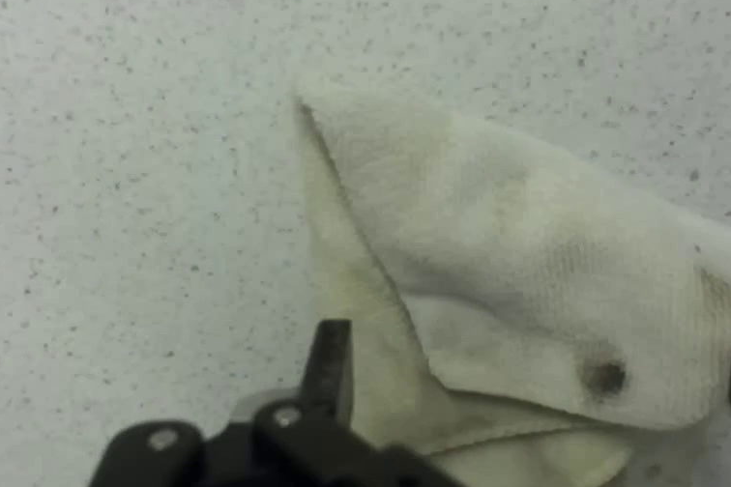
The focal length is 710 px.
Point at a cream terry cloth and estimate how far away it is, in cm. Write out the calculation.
Location: (542, 295)
Opposite edges: (309, 223), (709, 411)
Size in the image = sqrt((709 - 309)**2 + (411 - 223)**2) = 442 px
Physical size ~ 13.0 cm
Distance = focal length * physical size / size in the image = 710 * 13.0 / 442 = 20.9 cm
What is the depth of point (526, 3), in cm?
21.1
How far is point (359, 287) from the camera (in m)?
0.221
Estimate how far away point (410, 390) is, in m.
0.226
